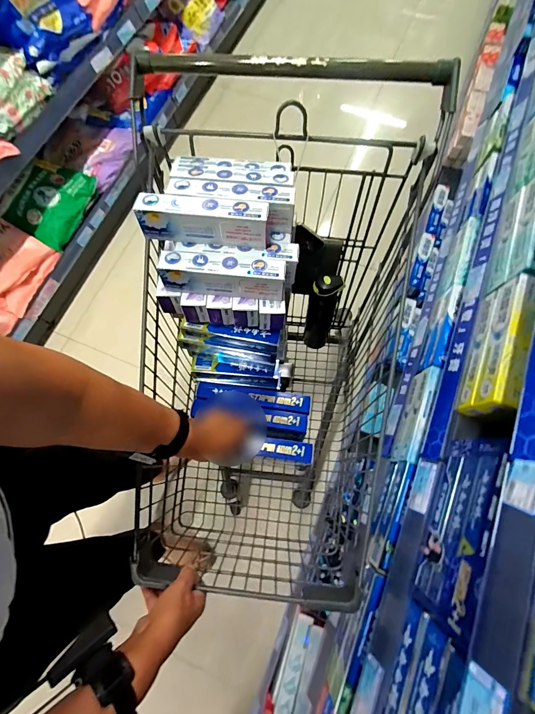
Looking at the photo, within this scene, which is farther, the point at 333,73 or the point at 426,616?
the point at 333,73

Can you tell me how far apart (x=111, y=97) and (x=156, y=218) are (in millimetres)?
1232

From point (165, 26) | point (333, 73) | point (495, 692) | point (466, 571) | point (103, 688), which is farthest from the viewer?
point (165, 26)

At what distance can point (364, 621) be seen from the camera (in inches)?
22.89

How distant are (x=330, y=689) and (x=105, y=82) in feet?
6.417

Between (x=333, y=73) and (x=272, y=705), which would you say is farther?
(x=272, y=705)

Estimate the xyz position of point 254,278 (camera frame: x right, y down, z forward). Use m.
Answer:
(-0.020, -0.122, 0.489)

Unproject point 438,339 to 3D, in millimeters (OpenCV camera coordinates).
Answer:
(410, -42, 757)

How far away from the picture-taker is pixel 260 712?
2.518 ft

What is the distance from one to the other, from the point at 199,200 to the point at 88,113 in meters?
1.276

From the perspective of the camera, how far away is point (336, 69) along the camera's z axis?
1.633 ft

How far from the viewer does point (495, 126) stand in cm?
94.9

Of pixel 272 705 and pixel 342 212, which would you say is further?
pixel 272 705

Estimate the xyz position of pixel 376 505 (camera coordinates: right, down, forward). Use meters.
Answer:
(0.249, 0.339, 0.720)

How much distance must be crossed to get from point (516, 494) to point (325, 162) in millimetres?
541

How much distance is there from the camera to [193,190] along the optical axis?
0.486 metres

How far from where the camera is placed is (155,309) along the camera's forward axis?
56.2cm

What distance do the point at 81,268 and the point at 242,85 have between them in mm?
1204

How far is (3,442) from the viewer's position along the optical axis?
278 mm

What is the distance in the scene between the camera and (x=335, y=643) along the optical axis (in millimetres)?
643

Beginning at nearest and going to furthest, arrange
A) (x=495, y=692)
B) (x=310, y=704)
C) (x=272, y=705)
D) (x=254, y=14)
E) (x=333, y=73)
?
1. (x=495, y=692)
2. (x=333, y=73)
3. (x=310, y=704)
4. (x=272, y=705)
5. (x=254, y=14)

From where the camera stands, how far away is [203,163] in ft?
1.712

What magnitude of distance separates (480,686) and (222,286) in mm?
541
